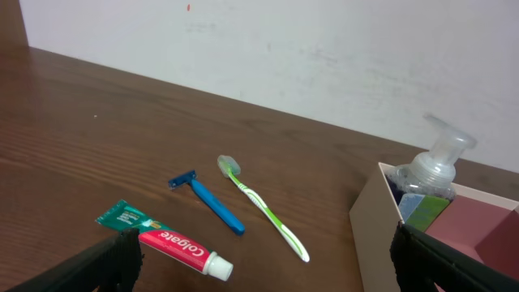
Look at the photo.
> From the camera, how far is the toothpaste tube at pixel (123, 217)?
Estimated at 27.3 cm.
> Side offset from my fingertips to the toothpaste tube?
It comes to 14.4 cm left.
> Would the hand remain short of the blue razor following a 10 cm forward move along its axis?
yes
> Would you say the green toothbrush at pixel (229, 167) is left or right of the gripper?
The green toothbrush? left.
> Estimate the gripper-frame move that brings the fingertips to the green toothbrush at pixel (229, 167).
The gripper should go 4.6 cm left, 12.3 cm down and 25.9 cm forward.
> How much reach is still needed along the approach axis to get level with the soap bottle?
17.1 cm.
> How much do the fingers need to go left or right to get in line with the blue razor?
That's 9.6 cm left.
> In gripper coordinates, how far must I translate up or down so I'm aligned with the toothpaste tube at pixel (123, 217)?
In gripper coordinates, the vertical correction needed to align with the toothpaste tube at pixel (123, 217) is 11.5 cm down.
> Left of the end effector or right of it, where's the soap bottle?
From what I can see, right.
